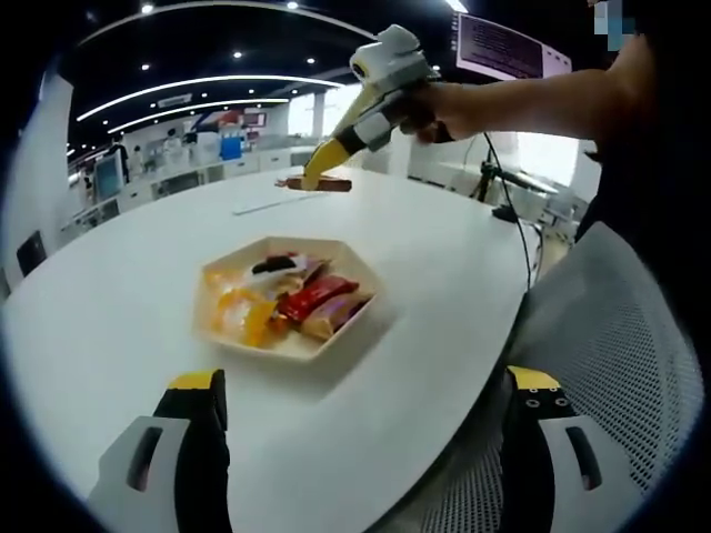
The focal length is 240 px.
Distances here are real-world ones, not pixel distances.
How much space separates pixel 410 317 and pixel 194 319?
22.0 centimetres

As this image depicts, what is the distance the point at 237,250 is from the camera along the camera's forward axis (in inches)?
11.08

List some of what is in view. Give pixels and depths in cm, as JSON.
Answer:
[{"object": "hexagonal tray", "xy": [291, 344], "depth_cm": 19.9}]

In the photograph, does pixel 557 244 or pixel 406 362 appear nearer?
pixel 406 362

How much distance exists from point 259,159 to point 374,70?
245.2 cm

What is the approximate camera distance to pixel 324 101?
471.9 cm

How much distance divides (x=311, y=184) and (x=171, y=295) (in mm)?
240

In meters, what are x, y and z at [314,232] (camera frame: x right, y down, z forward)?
(-0.090, -0.071, 0.426)

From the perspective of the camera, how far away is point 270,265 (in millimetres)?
264

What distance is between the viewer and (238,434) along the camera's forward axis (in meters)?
0.123

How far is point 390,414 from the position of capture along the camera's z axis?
0.154 m

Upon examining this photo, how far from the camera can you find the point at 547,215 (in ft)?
9.247

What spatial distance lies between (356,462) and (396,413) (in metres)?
0.051

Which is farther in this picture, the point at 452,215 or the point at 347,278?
the point at 452,215

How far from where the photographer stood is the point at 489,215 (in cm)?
63.4

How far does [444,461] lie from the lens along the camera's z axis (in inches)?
4.66

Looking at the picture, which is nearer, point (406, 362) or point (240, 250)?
point (406, 362)

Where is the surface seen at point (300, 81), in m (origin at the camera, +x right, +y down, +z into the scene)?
(-1.579, -4.751, 4.314)
